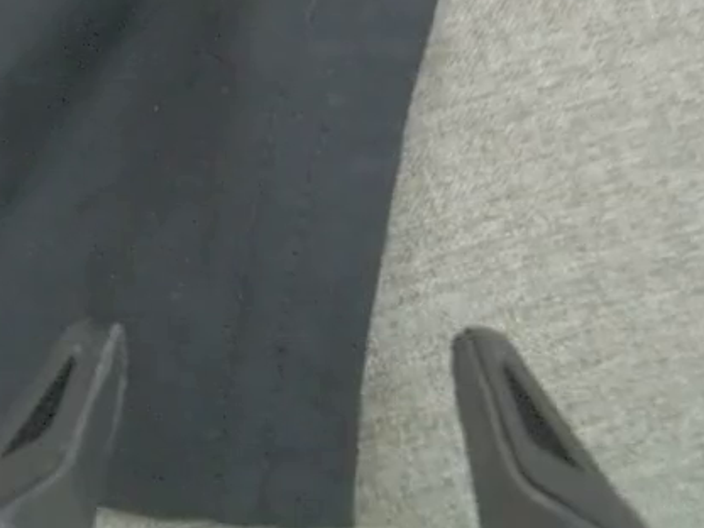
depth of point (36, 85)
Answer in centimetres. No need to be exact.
14cm
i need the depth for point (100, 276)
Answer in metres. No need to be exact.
0.14m
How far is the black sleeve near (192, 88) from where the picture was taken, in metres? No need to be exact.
0.15m
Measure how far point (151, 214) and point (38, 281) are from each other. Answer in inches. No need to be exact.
1in
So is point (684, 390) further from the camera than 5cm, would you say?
yep
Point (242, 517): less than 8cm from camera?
nope
